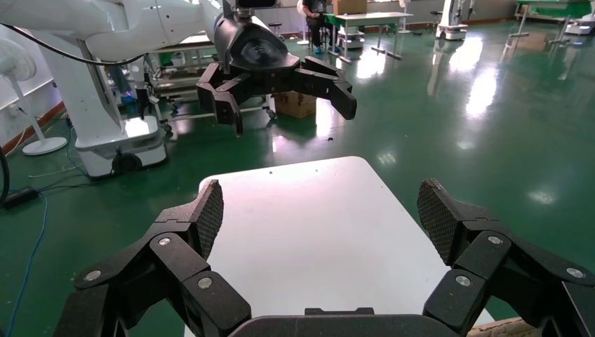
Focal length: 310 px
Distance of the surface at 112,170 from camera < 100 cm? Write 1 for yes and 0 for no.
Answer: 0
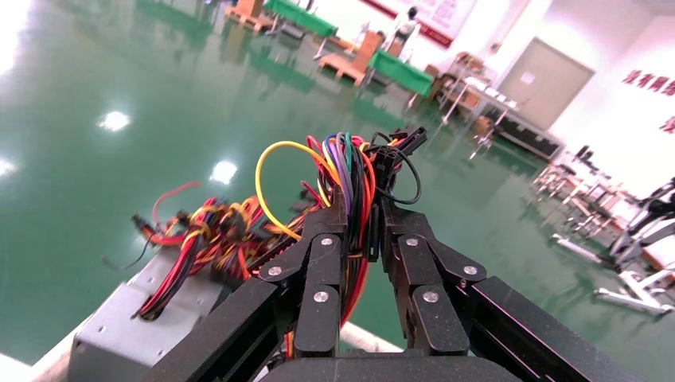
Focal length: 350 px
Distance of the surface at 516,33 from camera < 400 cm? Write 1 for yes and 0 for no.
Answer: 0
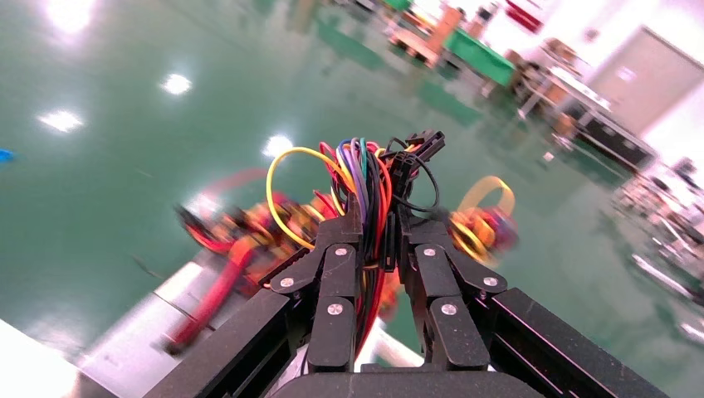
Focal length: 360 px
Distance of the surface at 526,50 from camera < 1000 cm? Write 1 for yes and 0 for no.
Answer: 1
